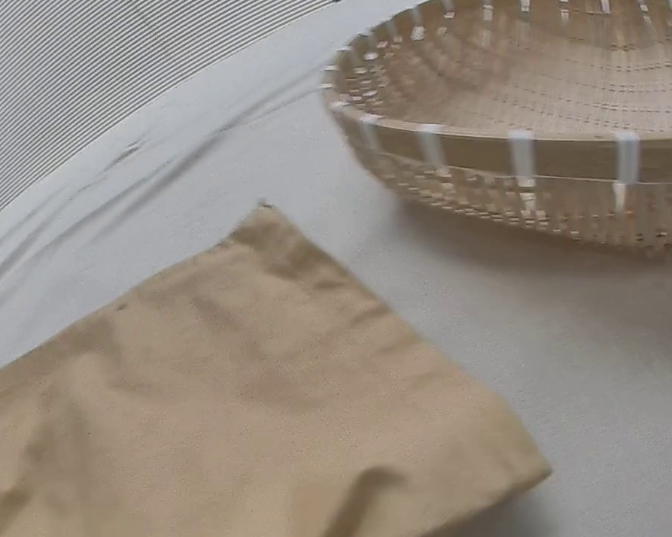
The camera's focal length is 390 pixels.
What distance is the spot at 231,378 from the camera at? 172 mm
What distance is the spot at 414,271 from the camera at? 208 mm
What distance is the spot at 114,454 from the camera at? 145 mm
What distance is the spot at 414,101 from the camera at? 301 mm
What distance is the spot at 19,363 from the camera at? 222 mm
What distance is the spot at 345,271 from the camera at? 215 mm
